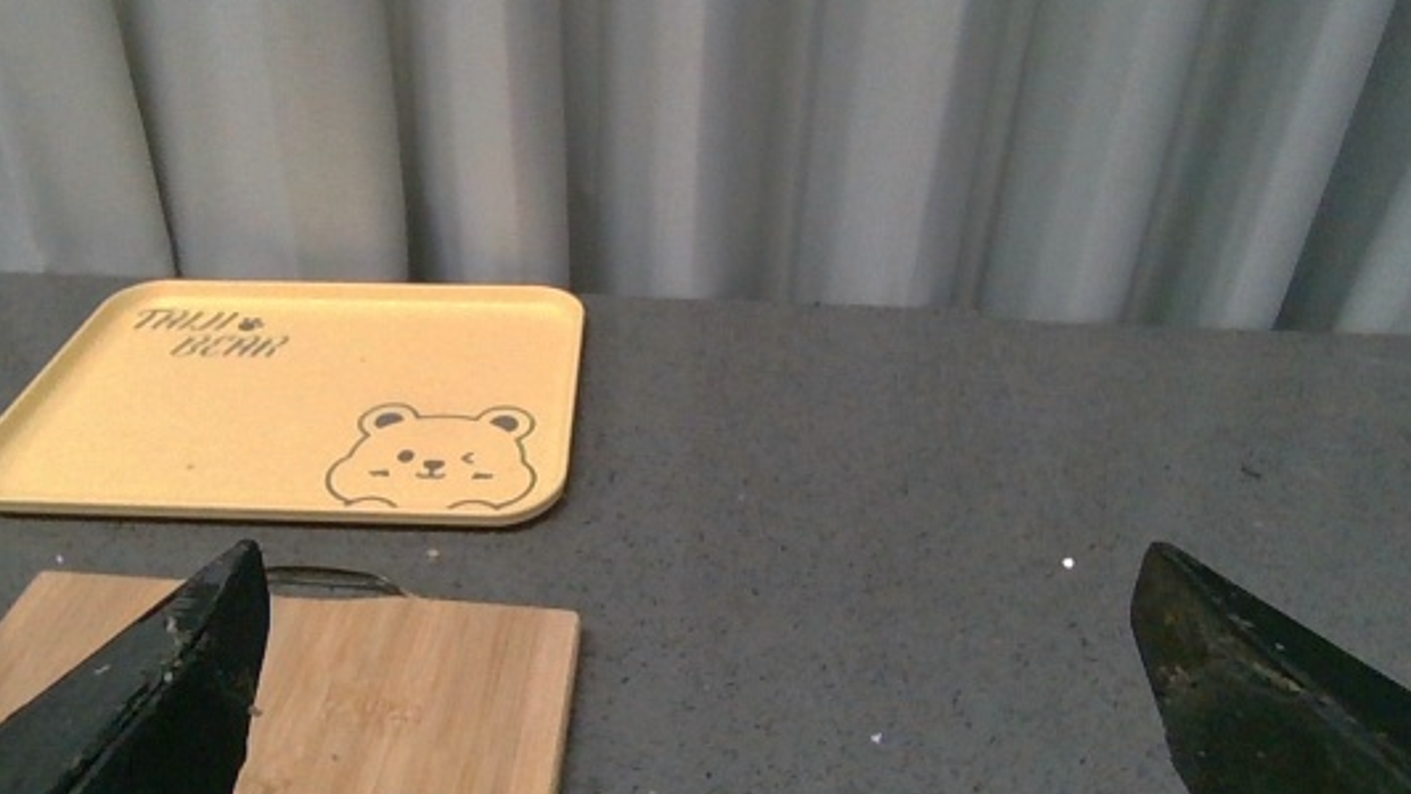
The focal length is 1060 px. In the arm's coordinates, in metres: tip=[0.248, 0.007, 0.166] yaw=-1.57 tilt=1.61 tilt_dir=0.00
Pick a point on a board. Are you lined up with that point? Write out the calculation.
Board: at (313, 745)
Where the gripper would land if lowered vertically: below the image
Gap right in the image ≈ -0.116 m
Gap up in the image ≈ 0.188 m
Image right, in the arm's axes = (cos(yaw), sin(yaw)) = (cos(-1.57), sin(-1.57)) = (0.001, -1.000)
Image up, in the arm's axes = (-sin(yaw), cos(yaw)) = (1.000, 0.001)
Move = gap right × image right + gap up × image up = -0.116 × (0.001, -1.000) + 0.188 × (1.000, 0.001) = (0.188, 0.116) m
New position = tip + move = (0.248, 0.007) + (0.188, 0.116) = (0.436, 0.123) m
Distance to move = √(0.188² + 0.116²) = 0.221 m
Lined up (within 0.02 m)? 0.221 ≥ 0.02, so no
